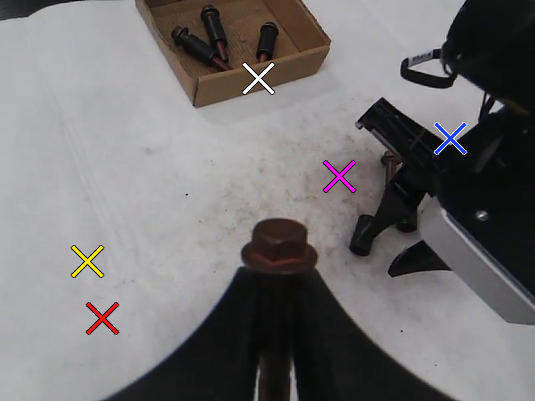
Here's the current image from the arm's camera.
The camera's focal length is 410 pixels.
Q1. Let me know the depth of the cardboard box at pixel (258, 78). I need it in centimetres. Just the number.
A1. 41.2

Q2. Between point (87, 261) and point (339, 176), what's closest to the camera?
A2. point (87, 261)

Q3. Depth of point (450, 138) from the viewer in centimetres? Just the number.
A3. 46.0

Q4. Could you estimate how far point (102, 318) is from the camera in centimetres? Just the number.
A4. 29.3

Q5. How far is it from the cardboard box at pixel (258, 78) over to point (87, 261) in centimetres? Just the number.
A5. 23.0

